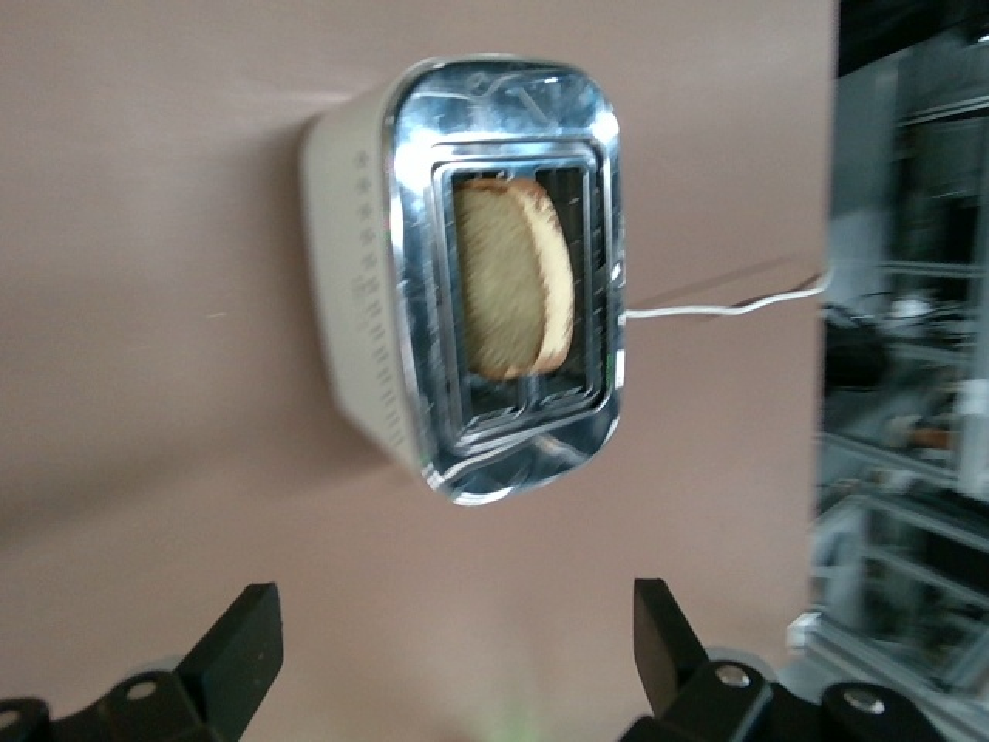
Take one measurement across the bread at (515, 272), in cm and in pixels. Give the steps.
Physical span ≈ 10.2 cm
Edges: (508, 179), (524, 376)
Span in pixels = sqrt((524 - 508)^2 + (376 - 179)^2) = 198 px
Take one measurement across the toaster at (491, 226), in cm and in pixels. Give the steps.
Physical span ≈ 23.5 cm
Edges: (388, 85), (620, 402)
Span in pixels = sqrt((620 - 388)^2 + (402 - 85)^2) = 393 px
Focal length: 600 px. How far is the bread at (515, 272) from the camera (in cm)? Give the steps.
Distance from the camera = focal length * physical span / span in pixels = 600 * 10.2 / 198 = 30.9 cm
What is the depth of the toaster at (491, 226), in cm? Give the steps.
Distance from the camera = focal length * physical span / span in pixels = 600 * 23.5 / 393 = 35.9 cm
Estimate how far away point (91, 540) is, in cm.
40.9
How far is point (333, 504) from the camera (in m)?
0.498
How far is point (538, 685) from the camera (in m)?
0.681
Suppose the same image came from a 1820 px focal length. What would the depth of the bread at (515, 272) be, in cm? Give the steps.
Distance from the camera = focal length * physical span / span in pixels = 1820 * 10.2 / 198 = 93.8 cm
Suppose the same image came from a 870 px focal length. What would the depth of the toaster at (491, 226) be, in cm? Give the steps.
Distance from the camera = focal length * physical span / span in pixels = 870 * 23.5 / 393 = 52.0 cm
